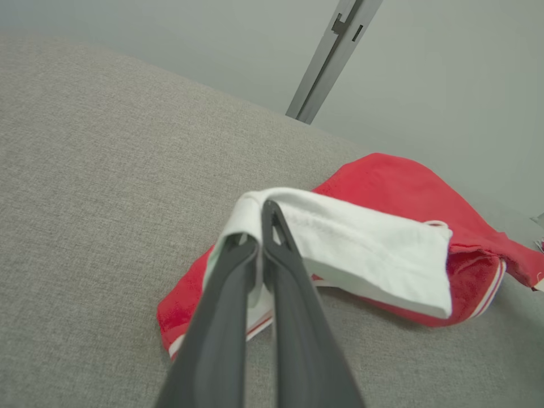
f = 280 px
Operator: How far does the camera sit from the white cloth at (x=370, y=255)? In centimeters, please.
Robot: 12.1 cm
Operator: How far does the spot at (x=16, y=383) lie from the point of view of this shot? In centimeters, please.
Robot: 11.6 cm
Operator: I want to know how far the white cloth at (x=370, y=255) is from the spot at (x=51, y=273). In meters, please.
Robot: 0.171 m
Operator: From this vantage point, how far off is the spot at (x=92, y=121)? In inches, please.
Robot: 9.3 in
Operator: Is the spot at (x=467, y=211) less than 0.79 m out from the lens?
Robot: Yes
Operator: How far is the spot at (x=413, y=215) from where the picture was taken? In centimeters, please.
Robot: 27.3 cm
